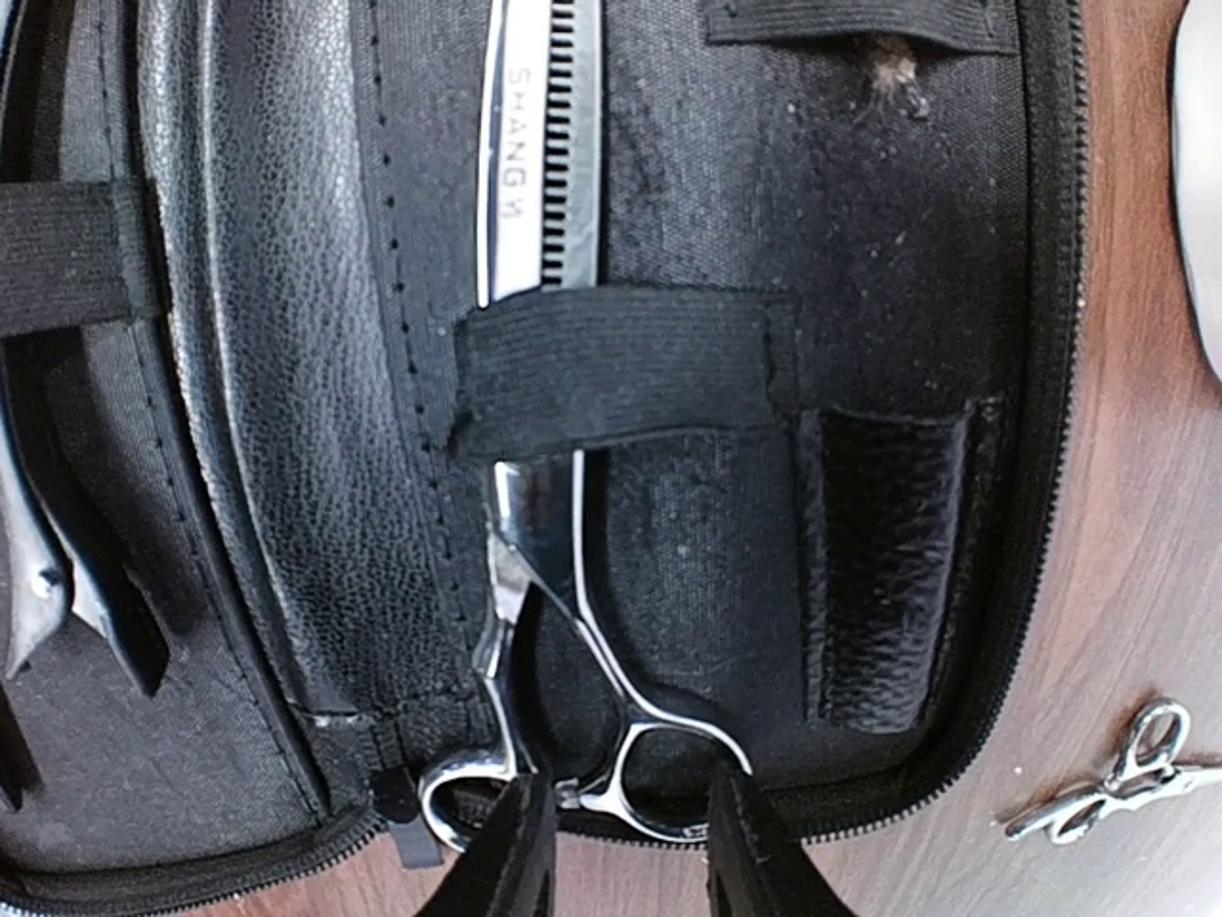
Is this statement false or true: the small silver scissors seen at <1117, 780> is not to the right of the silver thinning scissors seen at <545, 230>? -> false
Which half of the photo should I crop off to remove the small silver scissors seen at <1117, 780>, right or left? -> right
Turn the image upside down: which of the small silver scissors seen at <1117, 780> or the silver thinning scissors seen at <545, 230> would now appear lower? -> the silver thinning scissors
